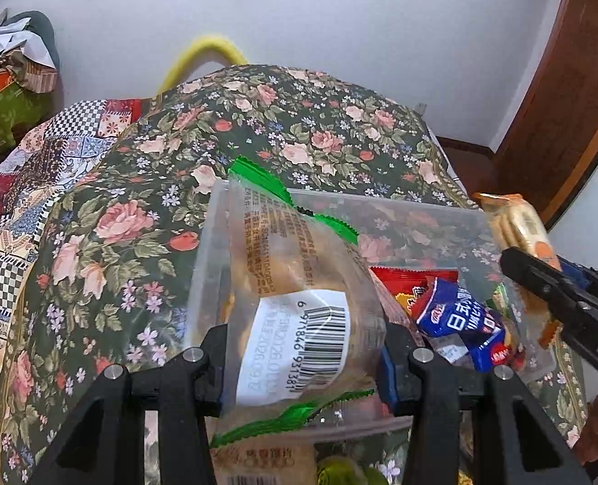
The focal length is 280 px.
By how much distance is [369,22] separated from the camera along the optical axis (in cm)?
107.4

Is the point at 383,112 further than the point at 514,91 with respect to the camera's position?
No

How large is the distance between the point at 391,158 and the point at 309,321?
49.4 cm

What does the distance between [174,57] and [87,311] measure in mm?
1379

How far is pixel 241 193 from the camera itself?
0.350ft

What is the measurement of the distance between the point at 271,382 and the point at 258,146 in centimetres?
42.0

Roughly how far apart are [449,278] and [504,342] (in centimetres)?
9.4

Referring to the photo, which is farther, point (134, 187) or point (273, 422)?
point (134, 187)

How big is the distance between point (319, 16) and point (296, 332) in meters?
1.475

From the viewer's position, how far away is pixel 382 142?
519mm

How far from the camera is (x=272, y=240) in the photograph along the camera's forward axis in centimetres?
9.1

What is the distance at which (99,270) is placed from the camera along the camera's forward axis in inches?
7.89

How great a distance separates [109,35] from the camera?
0.840m

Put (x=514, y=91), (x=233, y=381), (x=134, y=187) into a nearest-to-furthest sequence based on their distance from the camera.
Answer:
1. (x=233, y=381)
2. (x=134, y=187)
3. (x=514, y=91)

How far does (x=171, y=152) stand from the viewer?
38.0 centimetres

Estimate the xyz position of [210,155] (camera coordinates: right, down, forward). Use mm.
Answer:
(-126, -123, 372)

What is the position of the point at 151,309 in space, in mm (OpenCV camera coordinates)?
(-114, 53, 191)

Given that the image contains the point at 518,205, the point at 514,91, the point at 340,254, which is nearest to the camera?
the point at 340,254

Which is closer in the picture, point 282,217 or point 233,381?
point 233,381

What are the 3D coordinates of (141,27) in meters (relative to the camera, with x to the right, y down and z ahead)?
(-0.773, -1.011, 0.875)

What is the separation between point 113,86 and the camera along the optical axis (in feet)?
3.490

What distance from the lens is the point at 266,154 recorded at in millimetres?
433

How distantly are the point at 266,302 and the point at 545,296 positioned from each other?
0.471 ft
